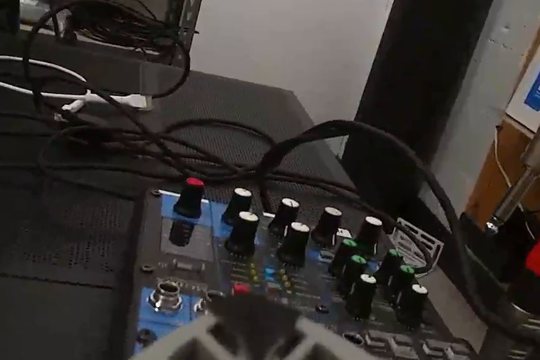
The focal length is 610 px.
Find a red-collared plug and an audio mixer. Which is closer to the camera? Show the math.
Red-collared plug: at (536, 286), depth ~ 19.2 cm
Audio mixer: at (328, 264), depth ~ 30.4 cm
Depths: 19.2 < 30.4
Closer: red-collared plug
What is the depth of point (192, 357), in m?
0.10
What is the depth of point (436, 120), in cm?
187.0
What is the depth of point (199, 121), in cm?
53.0
